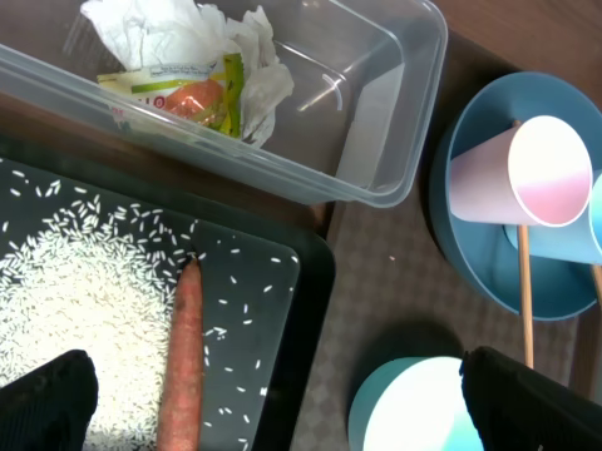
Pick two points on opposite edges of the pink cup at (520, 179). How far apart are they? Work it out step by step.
Actual size ~ 6.6 cm
Opposite edges: (520, 125), (520, 223)
Size in pixels = 223 - 125 = 98 px
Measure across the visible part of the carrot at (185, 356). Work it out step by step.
Actual size ~ 2.1 cm
Opposite edges: (169, 354), (202, 358)
Size in pixels = sqrt((202 - 169)**2 + (358 - 354)**2) = 33 px
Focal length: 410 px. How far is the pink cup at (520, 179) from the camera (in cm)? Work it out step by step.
Distance from the camera = focal length * actual size / size in pixels = 410 * 6.6 / 98 = 27.6 cm
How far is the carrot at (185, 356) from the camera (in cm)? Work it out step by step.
Distance from the camera = focal length * actual size / size in pixels = 410 * 2.1 / 33 = 26.1 cm
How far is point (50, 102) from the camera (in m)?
0.24
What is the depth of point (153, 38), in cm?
25.6
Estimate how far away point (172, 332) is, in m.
0.26
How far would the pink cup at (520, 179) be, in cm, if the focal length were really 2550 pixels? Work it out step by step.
Distance from the camera = focal length * actual size / size in pixels = 2550 * 6.6 / 98 = 171.7 cm
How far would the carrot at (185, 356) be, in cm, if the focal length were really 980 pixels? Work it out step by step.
Distance from the camera = focal length * actual size / size in pixels = 980 * 2.1 / 33 = 62.4 cm
